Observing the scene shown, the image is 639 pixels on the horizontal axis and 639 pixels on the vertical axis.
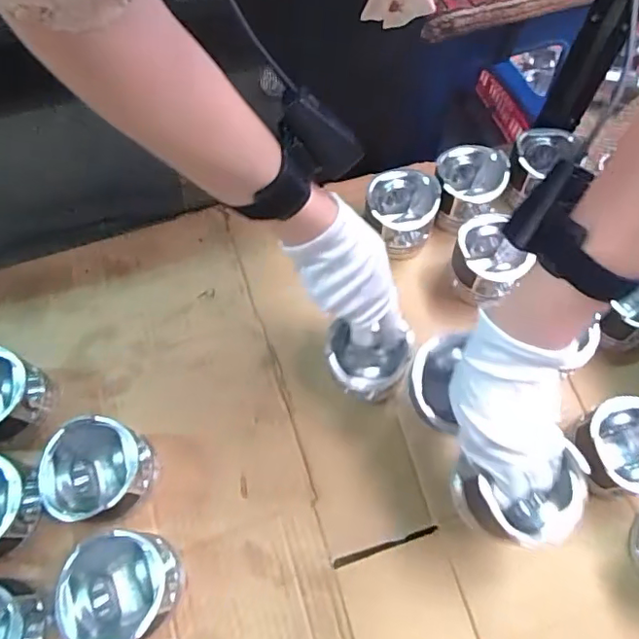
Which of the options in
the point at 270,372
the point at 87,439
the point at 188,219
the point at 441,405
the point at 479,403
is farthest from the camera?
the point at 188,219

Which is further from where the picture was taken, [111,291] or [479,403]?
[111,291]

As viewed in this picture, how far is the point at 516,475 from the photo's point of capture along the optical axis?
40.6cm

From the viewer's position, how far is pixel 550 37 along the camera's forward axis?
0.664 metres

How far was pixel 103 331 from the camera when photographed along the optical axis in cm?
62.7

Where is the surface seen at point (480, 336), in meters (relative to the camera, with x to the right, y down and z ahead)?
(0.118, 0.010, 0.392)

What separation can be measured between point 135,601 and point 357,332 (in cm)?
29.6

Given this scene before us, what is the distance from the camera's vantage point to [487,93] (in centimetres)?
109.3

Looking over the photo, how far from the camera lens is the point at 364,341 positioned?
51.9 centimetres

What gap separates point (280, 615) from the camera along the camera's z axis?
0.523 metres

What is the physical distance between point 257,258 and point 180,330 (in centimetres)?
12.1

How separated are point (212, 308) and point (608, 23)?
0.543 metres

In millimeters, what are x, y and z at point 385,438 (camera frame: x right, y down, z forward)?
(71, 119, 585)

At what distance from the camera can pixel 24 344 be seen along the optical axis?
61.6 cm

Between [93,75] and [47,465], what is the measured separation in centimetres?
35.3

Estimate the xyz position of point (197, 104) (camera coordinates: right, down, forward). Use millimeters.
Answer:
(-76, -136, 330)

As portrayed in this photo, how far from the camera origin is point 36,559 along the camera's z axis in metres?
0.543

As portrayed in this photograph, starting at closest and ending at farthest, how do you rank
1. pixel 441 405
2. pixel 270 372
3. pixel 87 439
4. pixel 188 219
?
pixel 441 405
pixel 87 439
pixel 270 372
pixel 188 219

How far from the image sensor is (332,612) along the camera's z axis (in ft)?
1.710

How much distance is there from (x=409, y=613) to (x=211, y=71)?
1.576 feet

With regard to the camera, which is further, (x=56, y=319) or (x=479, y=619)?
(x=56, y=319)

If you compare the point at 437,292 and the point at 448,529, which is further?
the point at 437,292

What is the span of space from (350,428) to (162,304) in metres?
0.252
